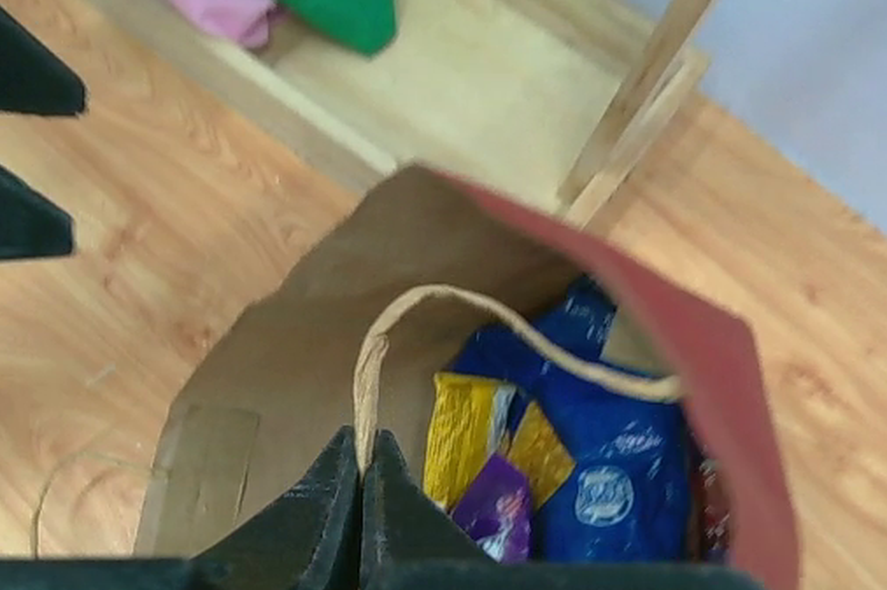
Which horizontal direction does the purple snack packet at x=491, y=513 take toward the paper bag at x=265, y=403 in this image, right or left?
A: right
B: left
B
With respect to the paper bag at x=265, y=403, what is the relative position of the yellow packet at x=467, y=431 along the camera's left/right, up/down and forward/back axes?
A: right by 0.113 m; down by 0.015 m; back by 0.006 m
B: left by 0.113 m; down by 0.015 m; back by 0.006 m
A
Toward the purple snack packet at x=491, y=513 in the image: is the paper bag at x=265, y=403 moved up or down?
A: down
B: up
A
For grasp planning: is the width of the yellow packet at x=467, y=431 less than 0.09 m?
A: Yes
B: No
A
